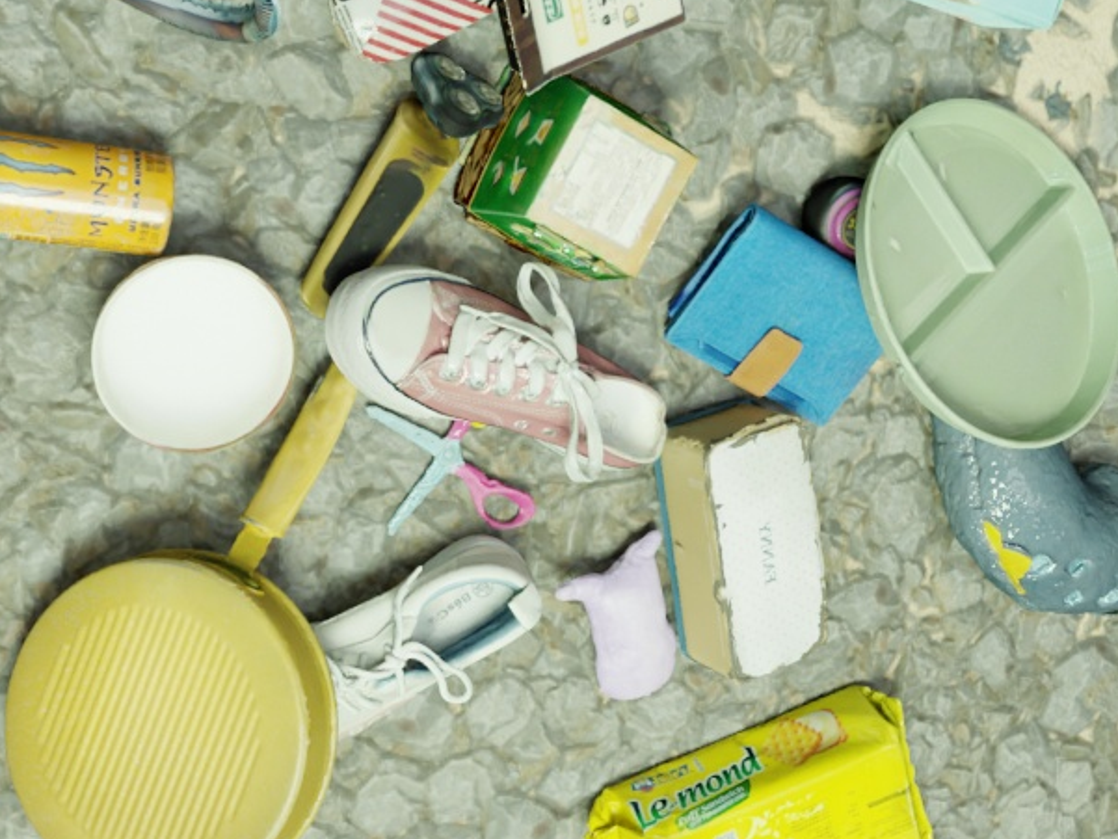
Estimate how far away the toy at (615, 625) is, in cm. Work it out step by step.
Edge pixels: (606, 568), (661, 687)
Real size ≈ 8.5 cm
Apparent size = √((661 - 606)² + (687 - 568)²) = 131 px
Focal length ≈ 1710 px
Depth = focal length · real size / apparent size = 1710 · 8.5 / 131 = 111.0 cm
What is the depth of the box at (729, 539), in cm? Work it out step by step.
Edge pixels: (723, 403), (761, 676)
Real size ≈ 17.8 cm
Apparent size = √((761 - 723)² + (676 - 403)²) = 276 px
Depth = focal length · real size / apparent size = 1710 · 17.8 / 276 = 110.3 cm
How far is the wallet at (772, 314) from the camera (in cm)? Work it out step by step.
Edge pixels: (699, 262), (869, 370)
Real size ≈ 12.8 cm
Apparent size = √((869 - 699)² + (370 - 262)²) = 201 px
Depth = focal length · real size / apparent size = 1710 · 12.8 / 201 = 108.9 cm
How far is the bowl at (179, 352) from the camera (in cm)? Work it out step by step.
Edge pixels: (89, 352), (294, 352)
Real size ≈ 11.7 cm
Apparent size = 294 - 89 = 205 px
Depth = focal length · real size / apparent size = 1710 · 11.7 / 205 = 97.6 cm
